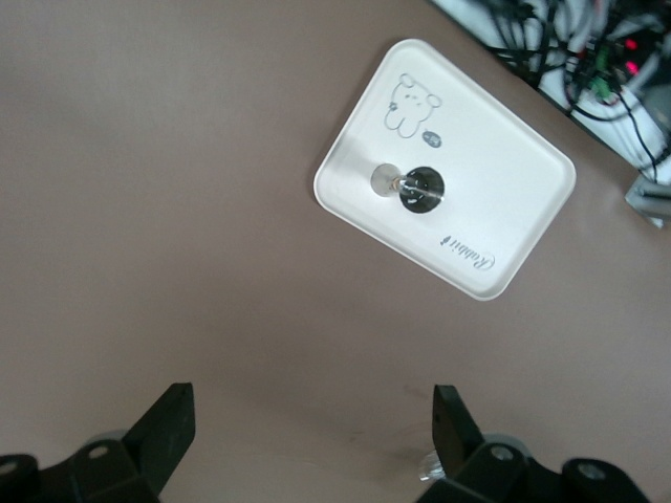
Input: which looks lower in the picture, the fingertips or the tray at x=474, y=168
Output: the fingertips
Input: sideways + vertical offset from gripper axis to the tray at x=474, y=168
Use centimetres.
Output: right 18.4 centimetres; up 14.3 centimetres
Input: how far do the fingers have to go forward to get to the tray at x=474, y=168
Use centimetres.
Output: roughly 37.0 centimetres
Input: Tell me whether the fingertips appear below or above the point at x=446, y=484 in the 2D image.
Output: above
